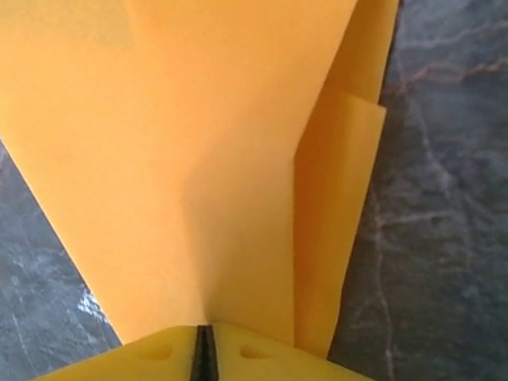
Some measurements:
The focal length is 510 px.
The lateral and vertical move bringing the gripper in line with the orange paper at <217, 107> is 0.1 cm right and 4.5 cm up.
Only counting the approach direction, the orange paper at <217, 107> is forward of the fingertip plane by 0.5 cm.
